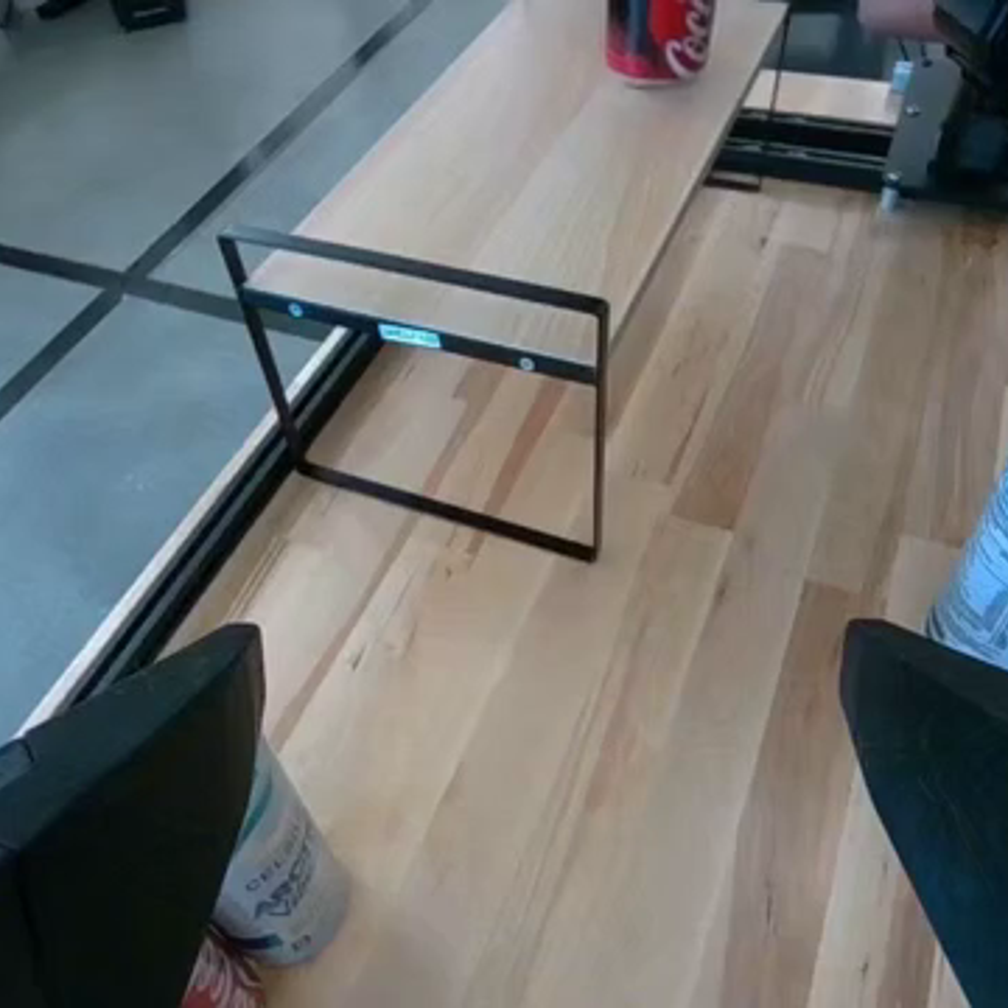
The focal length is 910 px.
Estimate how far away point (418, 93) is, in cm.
269.0
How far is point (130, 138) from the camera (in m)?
2.64
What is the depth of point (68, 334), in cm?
206.8
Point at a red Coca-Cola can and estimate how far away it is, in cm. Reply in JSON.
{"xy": [665, 57], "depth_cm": 54.8}
